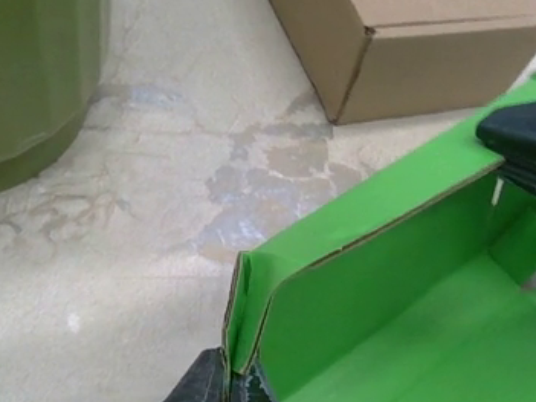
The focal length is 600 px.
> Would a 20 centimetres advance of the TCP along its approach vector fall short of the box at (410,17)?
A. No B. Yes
A
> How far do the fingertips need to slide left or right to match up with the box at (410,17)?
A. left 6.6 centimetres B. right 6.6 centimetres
B
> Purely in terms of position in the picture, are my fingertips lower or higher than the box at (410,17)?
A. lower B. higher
A
